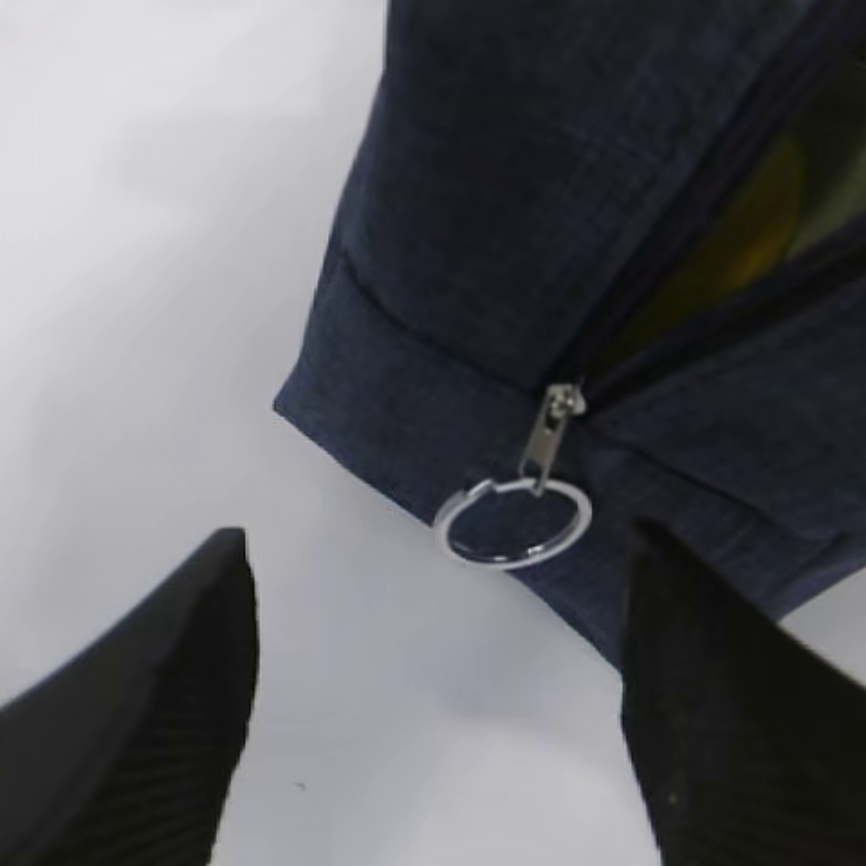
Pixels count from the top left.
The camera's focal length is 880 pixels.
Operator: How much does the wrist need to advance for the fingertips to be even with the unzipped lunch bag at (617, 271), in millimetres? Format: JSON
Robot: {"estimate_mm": 24}
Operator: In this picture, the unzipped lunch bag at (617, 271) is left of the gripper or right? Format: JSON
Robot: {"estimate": "right"}
